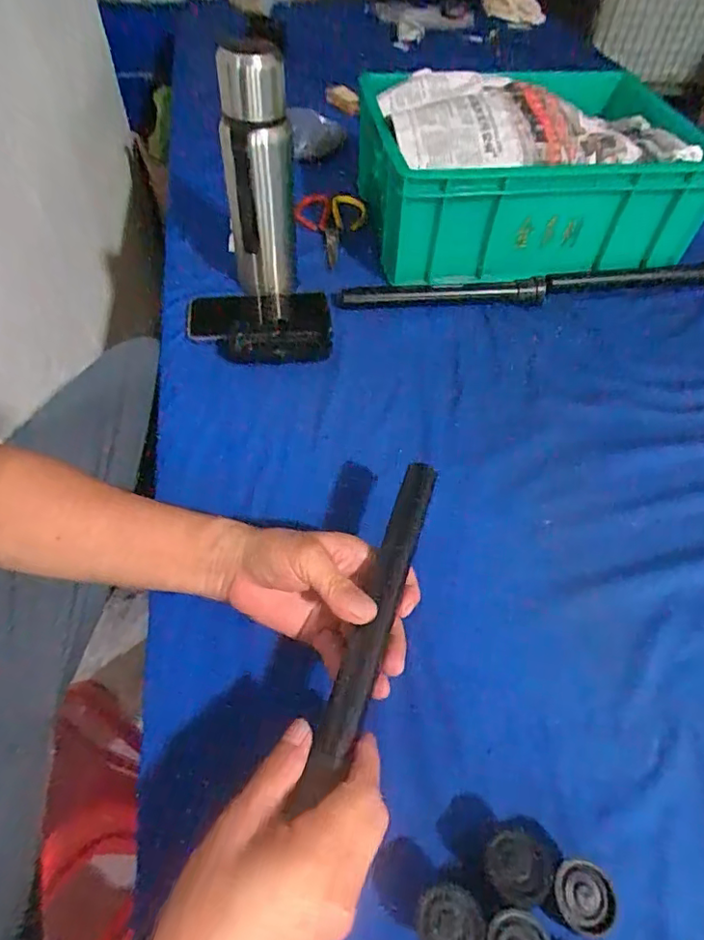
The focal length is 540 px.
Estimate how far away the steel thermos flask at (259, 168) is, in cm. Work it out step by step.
Edges: (246, 40), (271, 295)
True size ≈ 27.2 cm
Size in pixels = sqrt((271 - 246)^2 + (295 - 40)^2) = 256 px
Depth = focal length * true size / size in pixels = 540 * 27.2 / 256 = 57.4 cm
